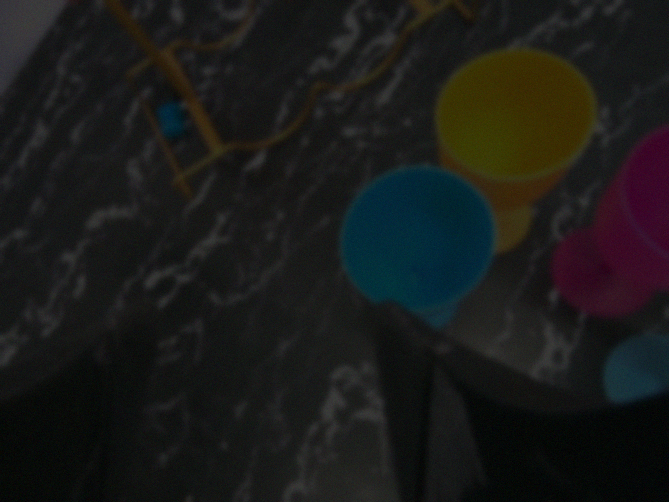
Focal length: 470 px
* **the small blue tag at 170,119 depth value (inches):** 19.8
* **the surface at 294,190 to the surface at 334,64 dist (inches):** 5.8
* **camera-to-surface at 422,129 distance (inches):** 18.3
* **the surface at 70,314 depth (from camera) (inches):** 18.8
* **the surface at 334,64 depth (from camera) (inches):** 19.8
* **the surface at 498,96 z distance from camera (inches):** 12.7
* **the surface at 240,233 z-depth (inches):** 18.4
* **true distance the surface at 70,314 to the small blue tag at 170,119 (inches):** 9.3
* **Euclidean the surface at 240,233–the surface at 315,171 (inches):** 3.8
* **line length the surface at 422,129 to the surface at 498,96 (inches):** 5.6
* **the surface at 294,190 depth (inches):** 18.5
